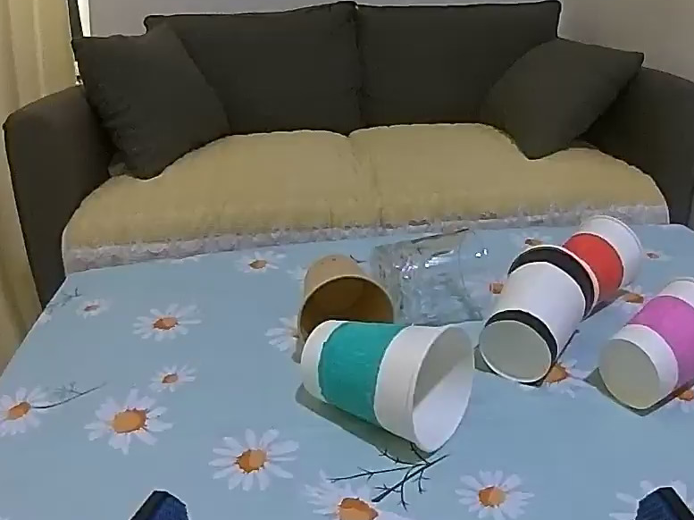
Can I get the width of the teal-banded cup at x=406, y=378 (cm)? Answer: 6.0 cm
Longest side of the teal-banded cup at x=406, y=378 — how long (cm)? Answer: 10.7 cm
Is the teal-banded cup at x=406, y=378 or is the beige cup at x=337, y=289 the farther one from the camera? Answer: the beige cup
